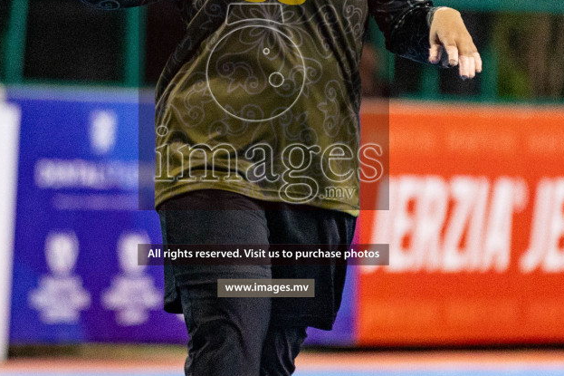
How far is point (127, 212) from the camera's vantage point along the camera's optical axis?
65.9ft

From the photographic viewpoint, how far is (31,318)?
65.1ft

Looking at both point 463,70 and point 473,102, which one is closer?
point 463,70

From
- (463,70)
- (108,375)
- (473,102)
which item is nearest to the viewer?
(463,70)

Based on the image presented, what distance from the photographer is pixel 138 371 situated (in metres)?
19.6

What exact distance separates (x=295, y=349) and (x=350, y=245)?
30cm

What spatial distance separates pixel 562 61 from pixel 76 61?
3.73 meters

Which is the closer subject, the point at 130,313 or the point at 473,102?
the point at 130,313

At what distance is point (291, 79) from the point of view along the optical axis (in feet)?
27.8

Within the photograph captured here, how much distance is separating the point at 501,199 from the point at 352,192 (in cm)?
1302

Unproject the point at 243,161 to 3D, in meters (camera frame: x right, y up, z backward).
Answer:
(-0.09, 0.06, -8.38)

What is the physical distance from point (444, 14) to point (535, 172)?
13557 millimetres

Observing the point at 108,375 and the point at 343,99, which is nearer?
the point at 343,99

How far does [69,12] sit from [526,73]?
3.57 metres

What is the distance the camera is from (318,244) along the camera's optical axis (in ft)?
28.4

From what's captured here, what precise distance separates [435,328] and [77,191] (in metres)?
2.67

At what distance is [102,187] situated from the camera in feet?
65.8

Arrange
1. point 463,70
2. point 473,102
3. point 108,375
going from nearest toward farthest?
point 463,70
point 108,375
point 473,102

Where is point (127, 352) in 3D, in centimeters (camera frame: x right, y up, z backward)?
(-94, -100, -2173)

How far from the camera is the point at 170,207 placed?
8.51m

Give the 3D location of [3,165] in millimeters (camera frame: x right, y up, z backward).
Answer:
(-1528, 124, -19555)

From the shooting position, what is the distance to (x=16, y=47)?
81.0ft

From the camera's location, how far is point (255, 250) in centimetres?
839
